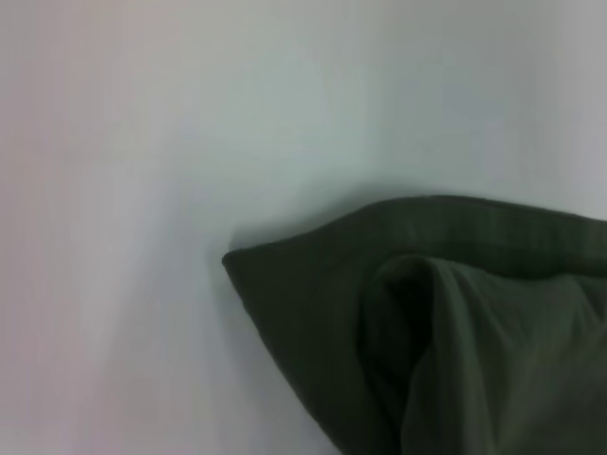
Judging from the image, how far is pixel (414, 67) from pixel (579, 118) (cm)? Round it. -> Just about 11 centimeters.
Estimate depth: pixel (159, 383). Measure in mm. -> Approximately 210 millimeters.
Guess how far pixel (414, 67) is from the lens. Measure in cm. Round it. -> Looks like 27 centimeters.
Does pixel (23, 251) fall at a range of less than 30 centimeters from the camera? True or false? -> True
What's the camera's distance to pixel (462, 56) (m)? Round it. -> About 0.29 meters.
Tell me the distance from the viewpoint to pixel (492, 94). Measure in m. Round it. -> Somewhere near 0.29 meters.
